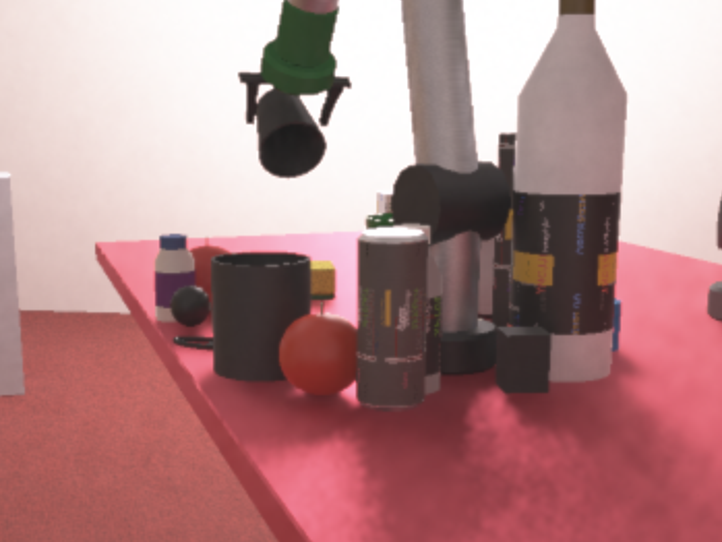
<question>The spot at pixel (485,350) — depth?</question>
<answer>approx. 94.6cm</answer>
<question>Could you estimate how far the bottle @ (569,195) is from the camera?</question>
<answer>approx. 89.9cm</answer>
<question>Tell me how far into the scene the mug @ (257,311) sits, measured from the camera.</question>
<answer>approx. 90.6cm</answer>
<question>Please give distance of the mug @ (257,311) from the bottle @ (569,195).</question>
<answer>approx. 26.9cm</answer>
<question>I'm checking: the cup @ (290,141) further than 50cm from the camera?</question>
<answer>yes</answer>
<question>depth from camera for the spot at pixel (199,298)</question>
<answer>approx. 111.6cm</answer>
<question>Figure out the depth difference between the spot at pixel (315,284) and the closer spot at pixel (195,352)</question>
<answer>approx. 26.4cm</answer>
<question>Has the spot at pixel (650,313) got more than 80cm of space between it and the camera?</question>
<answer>yes</answer>
